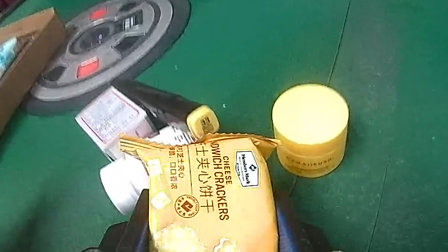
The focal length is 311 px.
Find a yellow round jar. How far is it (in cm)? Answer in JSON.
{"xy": [310, 130], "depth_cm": 14.2}
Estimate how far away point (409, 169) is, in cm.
14.6
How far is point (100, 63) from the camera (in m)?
0.29
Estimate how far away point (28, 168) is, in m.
0.22
